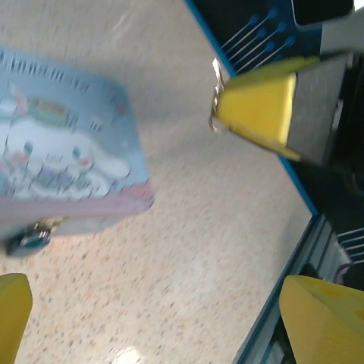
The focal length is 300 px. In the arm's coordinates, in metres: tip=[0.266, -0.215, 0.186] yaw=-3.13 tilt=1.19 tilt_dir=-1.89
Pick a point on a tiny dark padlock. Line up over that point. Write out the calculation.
Tiny dark padlock: at (29, 239)
Going straight down, the gripper lands at: (0, 337)
Offset right in the image ~ -0.006 m (measured in the arm's xy plane; from this camera angle, the point appears right of the landing spot)
Offset up in the image ~ 0.059 m
Image right, in the arm's axes = (cos(yaw), sin(yaw)) = (cos(-3.13), sin(-3.13)) = (-1.000, -0.012)
Image up, in the arm's axes = (-sin(yaw), cos(yaw)) = (0.012, -1.000)
Move = offset right * image right + offset up * image up = -0.006 * (-1.000, -0.012) + 0.059 * (0.012, -1.000) = (0.007, -0.059) m
Target = tip + move = (0.266, -0.215) + (0.007, -0.059) = (0.273, -0.274) m
Distance to move = sqrt(0.007**2 + (-0.059)**2) = 0.059 m
Already lined up (within 0.02 m)? 0.059 >= 0.02, so no
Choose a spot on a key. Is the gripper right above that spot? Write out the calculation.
Key: at (218, 98)
Going straight down, the gripper lands at: (0, 337)
Offset right in the image ~ 0.033 m
Offset up in the image ~ 0.104 m
Image right, in the arm's axes = (cos(yaw), sin(yaw)) = (cos(-3.13), sin(-3.13)) = (-1.000, -0.012)
Image up, in the arm's axes = (-sin(yaw), cos(yaw)) = (0.012, -1.000)
Move = offset right * image right + offset up * image up = 0.033 * (-1.000, -0.012) + 0.104 * (0.012, -1.000) = (-0.032, -0.104) m
Target = tip + move = (0.266, -0.215) + (-0.032, -0.104) = (0.234, -0.319) m
Distance to move = sqrt((-0.032)**2 + (-0.104)**2) = 0.109 m
Lined up (within 0.02 m)? 0.109 >= 0.02, so no
